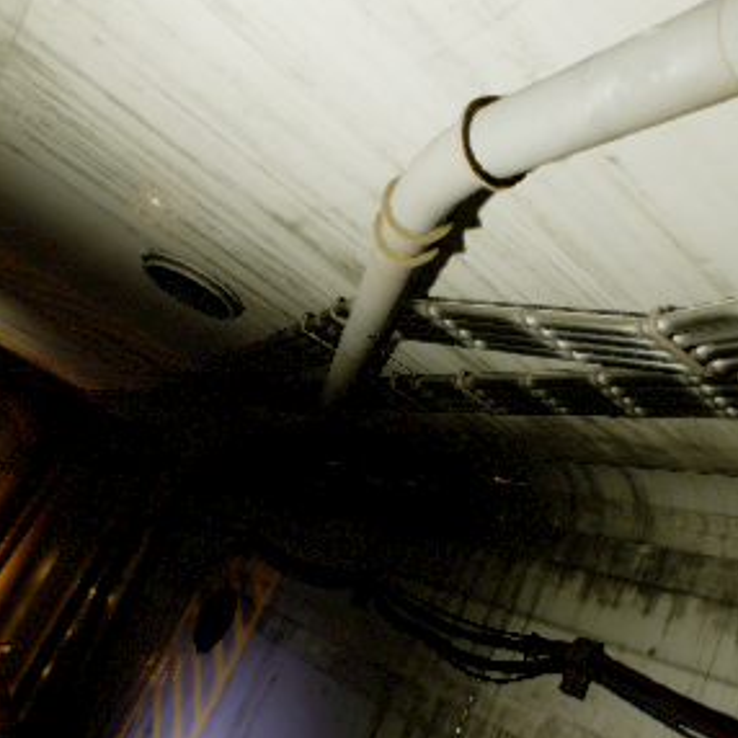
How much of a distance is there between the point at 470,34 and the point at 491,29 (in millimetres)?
88

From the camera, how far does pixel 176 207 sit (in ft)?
17.5

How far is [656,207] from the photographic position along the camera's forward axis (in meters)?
3.03

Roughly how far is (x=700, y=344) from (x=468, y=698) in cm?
395

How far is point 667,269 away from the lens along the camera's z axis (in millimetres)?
3347

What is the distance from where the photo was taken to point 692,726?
465 cm

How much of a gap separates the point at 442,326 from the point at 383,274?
702mm

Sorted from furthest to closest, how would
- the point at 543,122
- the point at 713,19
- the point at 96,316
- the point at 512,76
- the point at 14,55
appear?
the point at 96,316 > the point at 14,55 > the point at 512,76 > the point at 543,122 > the point at 713,19

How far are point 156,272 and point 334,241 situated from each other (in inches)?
94.7

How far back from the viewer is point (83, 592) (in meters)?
14.7

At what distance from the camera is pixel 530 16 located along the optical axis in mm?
2518

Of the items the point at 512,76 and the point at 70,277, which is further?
the point at 70,277

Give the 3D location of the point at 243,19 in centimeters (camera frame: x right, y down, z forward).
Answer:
(-46, -133, 324)

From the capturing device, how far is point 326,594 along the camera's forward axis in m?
8.71

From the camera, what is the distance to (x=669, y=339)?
11.6ft

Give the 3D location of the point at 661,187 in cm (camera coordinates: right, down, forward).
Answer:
(106, -65, 291)

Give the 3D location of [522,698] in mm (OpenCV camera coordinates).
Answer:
(1132, 2398, 5863)

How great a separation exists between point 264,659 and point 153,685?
2.62 m

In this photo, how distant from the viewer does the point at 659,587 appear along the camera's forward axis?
215 inches

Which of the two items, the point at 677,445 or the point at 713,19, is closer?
the point at 713,19

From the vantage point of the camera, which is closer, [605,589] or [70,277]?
[605,589]

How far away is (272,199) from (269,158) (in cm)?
43

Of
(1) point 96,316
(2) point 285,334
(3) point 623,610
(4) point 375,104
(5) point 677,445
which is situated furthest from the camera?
(1) point 96,316
